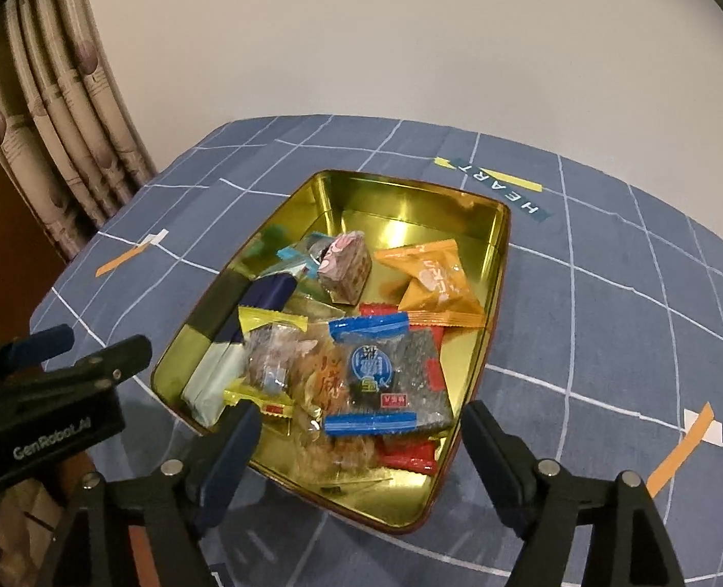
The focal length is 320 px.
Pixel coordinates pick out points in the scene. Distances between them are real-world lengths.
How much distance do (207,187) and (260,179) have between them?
0.290 ft

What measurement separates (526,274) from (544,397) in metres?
0.108

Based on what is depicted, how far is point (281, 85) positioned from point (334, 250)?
46.0 centimetres

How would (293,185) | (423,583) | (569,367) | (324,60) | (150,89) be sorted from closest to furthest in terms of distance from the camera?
(423,583)
(569,367)
(293,185)
(324,60)
(150,89)

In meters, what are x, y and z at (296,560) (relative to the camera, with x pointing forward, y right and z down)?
(0.127, -0.037, 0.149)

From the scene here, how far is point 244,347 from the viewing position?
17.6 centimetres

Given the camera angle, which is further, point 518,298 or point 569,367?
point 518,298

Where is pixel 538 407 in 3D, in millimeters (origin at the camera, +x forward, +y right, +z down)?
(170, 114, 71)

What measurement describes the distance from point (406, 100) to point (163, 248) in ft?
1.329

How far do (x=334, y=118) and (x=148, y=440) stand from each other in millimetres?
525

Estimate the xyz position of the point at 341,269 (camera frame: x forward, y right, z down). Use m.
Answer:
(0.216, -0.014, -0.017)

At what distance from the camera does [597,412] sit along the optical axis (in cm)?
15.9

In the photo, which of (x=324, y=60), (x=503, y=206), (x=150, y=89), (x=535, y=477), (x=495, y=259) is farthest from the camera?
(x=150, y=89)

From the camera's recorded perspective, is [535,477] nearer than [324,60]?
Yes

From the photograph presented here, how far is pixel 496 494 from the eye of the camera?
0.068 meters

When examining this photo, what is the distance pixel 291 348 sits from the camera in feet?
0.561

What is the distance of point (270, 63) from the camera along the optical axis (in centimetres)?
45.0

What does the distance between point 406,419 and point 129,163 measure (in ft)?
3.652

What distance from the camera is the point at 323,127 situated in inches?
18.31

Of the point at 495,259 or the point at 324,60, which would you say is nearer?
the point at 495,259

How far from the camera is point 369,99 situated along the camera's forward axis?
1.471 ft

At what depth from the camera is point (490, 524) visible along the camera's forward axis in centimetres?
13.1

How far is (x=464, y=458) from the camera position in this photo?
0.158 meters
